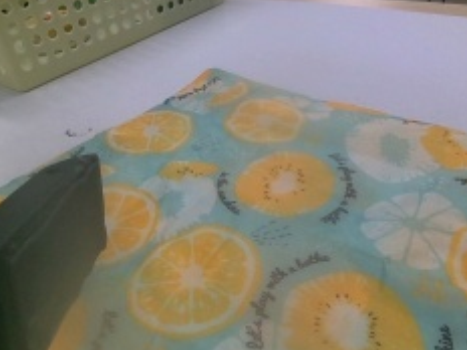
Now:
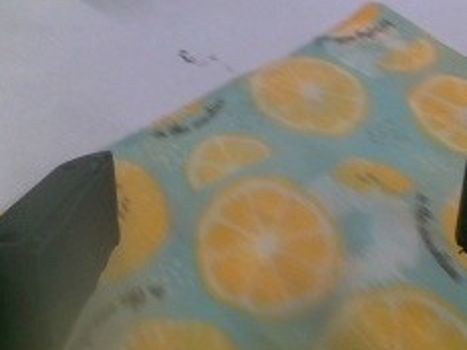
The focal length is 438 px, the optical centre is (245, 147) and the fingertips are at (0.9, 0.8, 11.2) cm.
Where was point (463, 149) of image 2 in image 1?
[261, 140]
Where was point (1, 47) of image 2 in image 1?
out of view
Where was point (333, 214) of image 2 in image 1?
[156, 196]
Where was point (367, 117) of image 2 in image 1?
[192, 136]
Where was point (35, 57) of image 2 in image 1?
out of view
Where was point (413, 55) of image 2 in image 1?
[233, 93]
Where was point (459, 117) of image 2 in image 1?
[259, 122]
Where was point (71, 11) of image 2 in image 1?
out of view
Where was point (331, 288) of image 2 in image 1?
[149, 241]
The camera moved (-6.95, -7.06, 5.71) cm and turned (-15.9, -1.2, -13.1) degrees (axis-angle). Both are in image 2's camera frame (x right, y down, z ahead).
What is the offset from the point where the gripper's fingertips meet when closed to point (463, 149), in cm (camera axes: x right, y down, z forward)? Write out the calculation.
In image 1: (261, 140)
Lens distortion: small
Without the rotation = (261, 140) rotated by (15.9, 1.2, 13.1) degrees = (287, 21)
Shift in x = 287 - 463 = -176 px
Pixels from centre = 287 - 245 = 42 px
Depth = (focal length · move right - pixels from centre · move ahead) / shift = (438 · (-6.95) - 42 · 5.71) / (-176) = (-3044.1 - 239.82) / (-176) = -3283.92 / (-176) = 18.7 cm
Right of the camera = (x - centre x) · depth / focal length = (463 - 245) · 18.7 / 438 = 9.3 cm
Down from the camera = (y - centre y) · depth / focal length = (149 - 147) · 18.7 / 438 = 0.1 cm
From the fingertips = (right, down, depth) - fingertips = (9.3, 0.1, 18.7) - (0.9, 0.8, 11.2) = (8.4, -0.7, 7.5) cm
Between the fingers? no
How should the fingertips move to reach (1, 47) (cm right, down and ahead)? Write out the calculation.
In image 1: out of view, so can't triangulate
Depth by eye ≈ 22.4 cm
Right of the camera = (x - centre x) · depth / focal length = (1 - 245) · 22.4 / 438 = -12.5 cm
Down from the camera = (y - centre y) · depth / focal length = (47 - 147) · 22.4 / 438 = -5.1 cm
From the fingertips = (right, down, depth) - fingertips = (-12.5, -5.1, 22.4) - (0.9, 0.8, 11.2) = (-13.4, -5.9, 11.2) cm
Between the fingers? no
